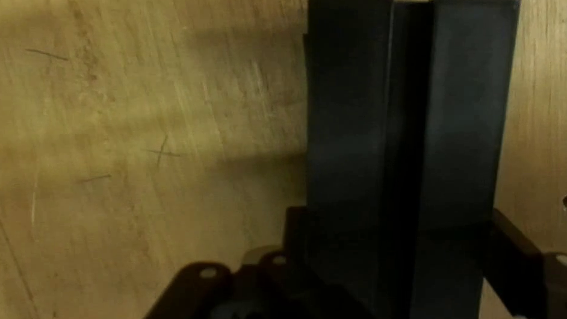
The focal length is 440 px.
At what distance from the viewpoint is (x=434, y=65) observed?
135 millimetres

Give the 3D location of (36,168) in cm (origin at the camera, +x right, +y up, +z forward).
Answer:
(-12.4, -0.5, 23.1)

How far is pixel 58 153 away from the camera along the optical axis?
0.229m

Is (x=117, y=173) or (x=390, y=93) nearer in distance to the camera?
(x=390, y=93)

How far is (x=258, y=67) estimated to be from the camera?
0.214 metres

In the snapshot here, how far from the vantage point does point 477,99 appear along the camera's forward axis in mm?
137

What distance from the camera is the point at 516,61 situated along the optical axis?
0.208 m

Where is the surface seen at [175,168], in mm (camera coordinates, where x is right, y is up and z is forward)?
(-54, -5, 228)

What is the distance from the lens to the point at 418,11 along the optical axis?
14.1 centimetres

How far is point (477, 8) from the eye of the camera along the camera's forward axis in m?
0.130

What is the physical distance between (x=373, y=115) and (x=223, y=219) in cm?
12.0

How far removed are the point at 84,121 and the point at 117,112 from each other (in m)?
0.017

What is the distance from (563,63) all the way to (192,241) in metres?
0.207

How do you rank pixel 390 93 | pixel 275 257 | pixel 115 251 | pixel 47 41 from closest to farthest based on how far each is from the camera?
1. pixel 275 257
2. pixel 390 93
3. pixel 47 41
4. pixel 115 251

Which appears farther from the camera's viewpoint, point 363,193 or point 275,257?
point 363,193

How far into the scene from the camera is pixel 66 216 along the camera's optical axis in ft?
0.777

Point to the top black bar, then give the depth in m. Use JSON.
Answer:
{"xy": [407, 121], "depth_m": 0.149}

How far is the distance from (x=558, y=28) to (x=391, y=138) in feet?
0.394
